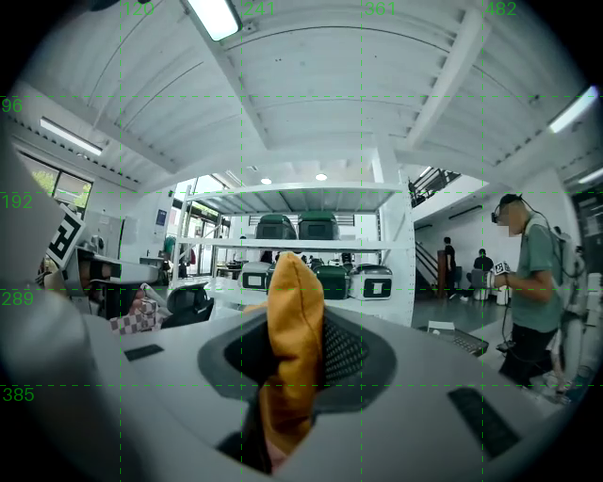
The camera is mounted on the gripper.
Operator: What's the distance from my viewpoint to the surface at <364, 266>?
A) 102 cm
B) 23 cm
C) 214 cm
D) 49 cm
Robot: A)
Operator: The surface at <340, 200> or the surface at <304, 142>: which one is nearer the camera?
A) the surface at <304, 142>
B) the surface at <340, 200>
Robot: B)
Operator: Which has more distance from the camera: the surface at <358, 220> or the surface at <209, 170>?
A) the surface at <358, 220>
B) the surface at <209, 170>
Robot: A)
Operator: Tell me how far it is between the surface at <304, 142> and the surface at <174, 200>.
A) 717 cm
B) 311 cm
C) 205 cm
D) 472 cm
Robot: D)
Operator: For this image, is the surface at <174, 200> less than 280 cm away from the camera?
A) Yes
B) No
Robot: B)
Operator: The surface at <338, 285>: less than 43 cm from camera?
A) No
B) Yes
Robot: A)
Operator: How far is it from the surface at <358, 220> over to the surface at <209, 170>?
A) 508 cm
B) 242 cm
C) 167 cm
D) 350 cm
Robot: A)
